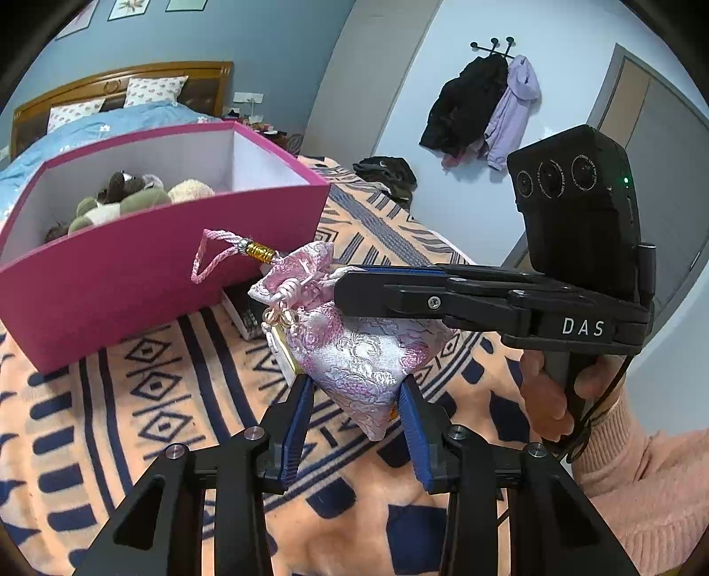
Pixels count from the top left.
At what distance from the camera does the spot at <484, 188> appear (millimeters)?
I'd estimate 1271 millimeters.

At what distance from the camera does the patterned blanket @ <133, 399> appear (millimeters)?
I'd estimate 139 millimeters.

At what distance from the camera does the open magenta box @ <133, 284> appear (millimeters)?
I'd estimate 141 millimeters.

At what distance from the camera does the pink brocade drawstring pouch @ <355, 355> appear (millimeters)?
I'd estimate 110 millimeters.

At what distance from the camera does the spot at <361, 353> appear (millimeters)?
I'd estimate 110 millimeters.

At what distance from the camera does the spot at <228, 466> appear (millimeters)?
I'd estimate 62 millimeters.

